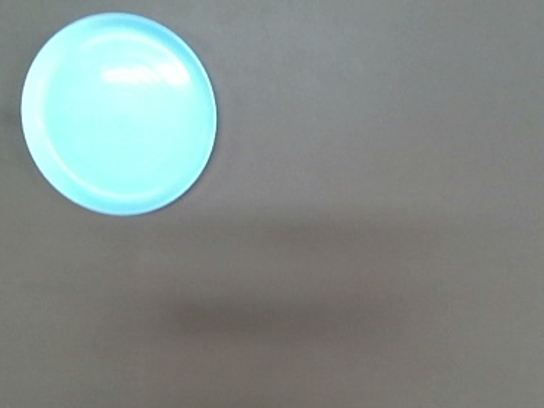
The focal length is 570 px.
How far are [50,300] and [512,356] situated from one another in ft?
1.64

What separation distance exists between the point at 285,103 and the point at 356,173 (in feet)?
0.32

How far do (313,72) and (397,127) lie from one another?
0.10 metres

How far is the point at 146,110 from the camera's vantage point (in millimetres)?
552

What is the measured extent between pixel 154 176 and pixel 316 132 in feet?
0.54

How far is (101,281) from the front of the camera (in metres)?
0.58

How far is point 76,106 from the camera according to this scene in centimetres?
54.8

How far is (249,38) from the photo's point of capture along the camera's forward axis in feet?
1.81

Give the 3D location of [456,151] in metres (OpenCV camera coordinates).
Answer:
(0.181, -0.051, 0.573)

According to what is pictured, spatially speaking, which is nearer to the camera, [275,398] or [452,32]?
[452,32]

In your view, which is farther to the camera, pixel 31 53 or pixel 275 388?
pixel 275 388

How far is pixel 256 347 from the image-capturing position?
0.60 metres

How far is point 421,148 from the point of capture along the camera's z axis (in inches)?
22.52

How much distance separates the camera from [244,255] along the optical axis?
0.58 meters

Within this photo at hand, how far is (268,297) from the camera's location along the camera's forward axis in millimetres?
589

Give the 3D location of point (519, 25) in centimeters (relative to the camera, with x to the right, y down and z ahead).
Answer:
(23.1, -16.6, 55.8)

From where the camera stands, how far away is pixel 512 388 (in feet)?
2.02

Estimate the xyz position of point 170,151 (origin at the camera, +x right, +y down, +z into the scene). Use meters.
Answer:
(-0.100, -0.051, 0.557)

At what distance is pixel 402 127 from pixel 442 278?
0.16 meters

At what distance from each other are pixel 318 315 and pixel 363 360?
0.07m
